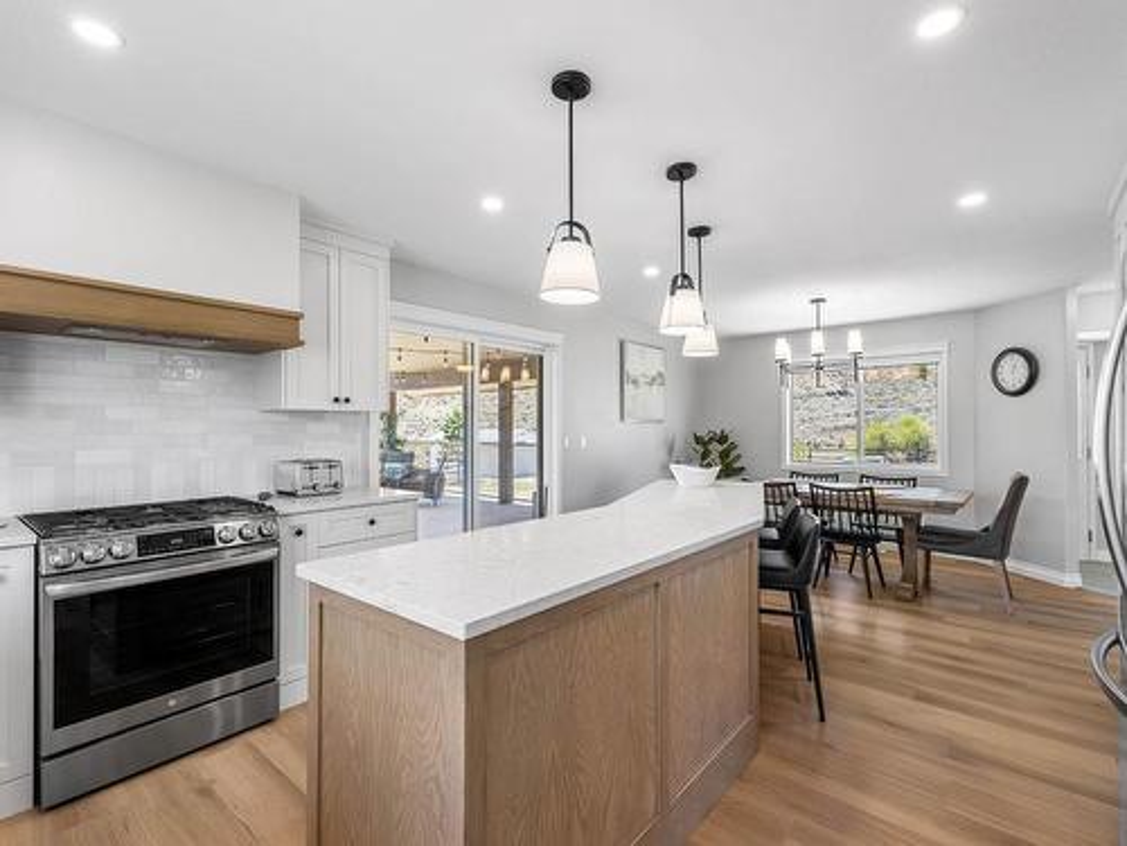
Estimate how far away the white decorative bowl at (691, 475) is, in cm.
346.3
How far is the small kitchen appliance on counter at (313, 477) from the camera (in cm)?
304.9
